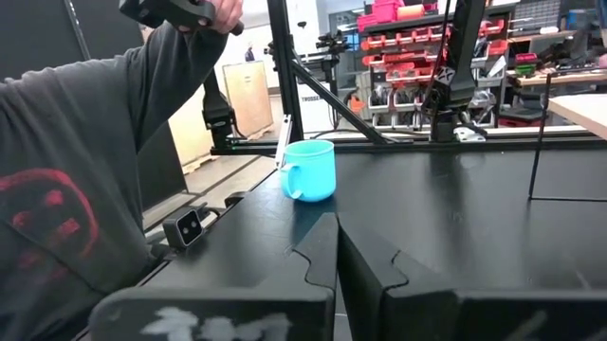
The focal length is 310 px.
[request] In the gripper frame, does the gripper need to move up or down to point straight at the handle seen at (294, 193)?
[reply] Down
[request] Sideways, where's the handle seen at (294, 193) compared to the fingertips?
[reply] Left: 2.9 centimeters
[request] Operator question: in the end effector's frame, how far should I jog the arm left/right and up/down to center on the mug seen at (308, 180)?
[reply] Left: 0.5 centimeters and down: 13.5 centimeters
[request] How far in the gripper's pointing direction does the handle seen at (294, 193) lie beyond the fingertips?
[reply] 37.6 centimeters
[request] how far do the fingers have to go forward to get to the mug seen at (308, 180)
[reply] 37.8 centimeters
